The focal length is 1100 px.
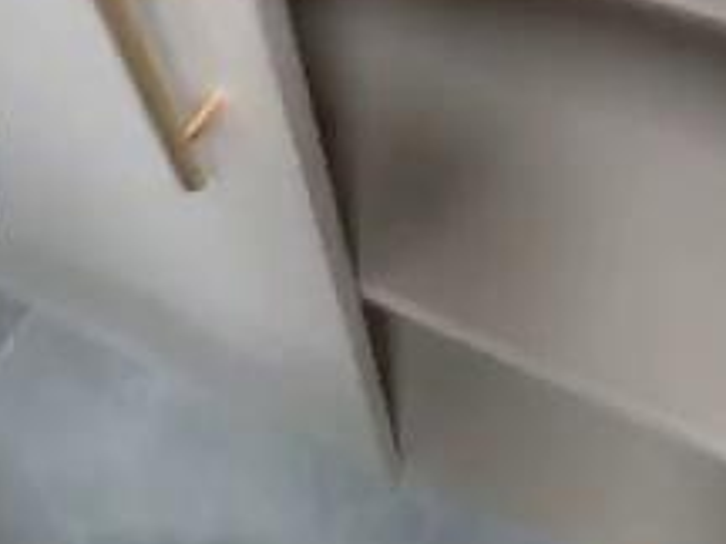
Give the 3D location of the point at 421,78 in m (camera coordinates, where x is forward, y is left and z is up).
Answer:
(0.632, -0.034, 0.112)

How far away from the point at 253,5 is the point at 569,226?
28.3 cm

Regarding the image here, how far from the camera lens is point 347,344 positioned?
577 mm

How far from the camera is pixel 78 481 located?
977 millimetres

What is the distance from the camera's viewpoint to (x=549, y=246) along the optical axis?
574 mm

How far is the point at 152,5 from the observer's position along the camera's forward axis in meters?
0.36

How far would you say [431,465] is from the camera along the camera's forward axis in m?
0.80

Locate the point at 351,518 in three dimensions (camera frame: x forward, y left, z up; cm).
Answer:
(92.3, 1.0, -19.9)

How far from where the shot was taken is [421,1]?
658 millimetres

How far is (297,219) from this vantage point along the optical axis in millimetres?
464

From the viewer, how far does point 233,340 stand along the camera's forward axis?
0.67 meters

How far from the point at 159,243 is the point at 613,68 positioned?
0.27 metres

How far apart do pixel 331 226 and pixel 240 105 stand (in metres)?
0.10

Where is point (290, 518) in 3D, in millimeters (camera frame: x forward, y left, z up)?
(931, 60, -201)

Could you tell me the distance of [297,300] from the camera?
1.812ft
